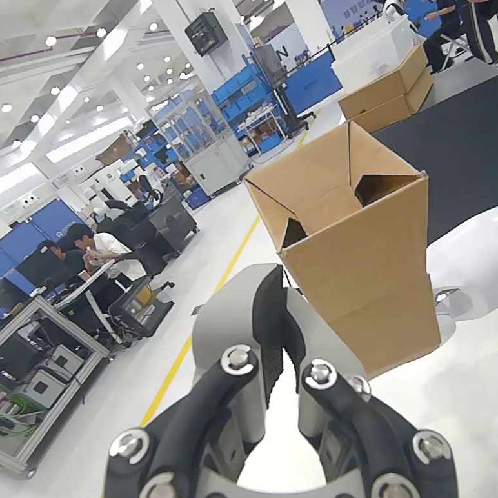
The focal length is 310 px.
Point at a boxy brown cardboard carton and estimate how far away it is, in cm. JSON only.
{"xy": [375, 231], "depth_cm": 15.5}
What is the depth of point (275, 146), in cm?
609.8
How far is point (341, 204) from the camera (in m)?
0.18
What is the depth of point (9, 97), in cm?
506.3
